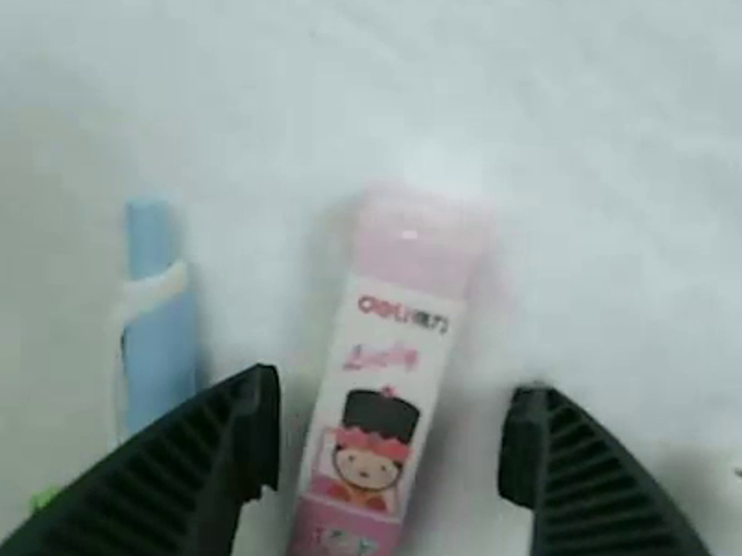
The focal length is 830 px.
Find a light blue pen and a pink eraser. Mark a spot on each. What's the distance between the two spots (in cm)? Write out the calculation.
Light blue pen: at (157, 316), depth ≈ 14.2 cm
Pink eraser: at (419, 242), depth ≈ 12.7 cm
Gap in the image plane ≈ 4.5 cm
Depth gap = 14.2 − 12.7 = 1.5 cm
Total distance = √(gap in the image plane² + depth gap²) = √(4.5² + 1.5²) = 4.7 cm
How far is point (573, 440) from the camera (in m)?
0.114
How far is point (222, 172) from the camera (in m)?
0.136
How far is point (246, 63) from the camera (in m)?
0.132
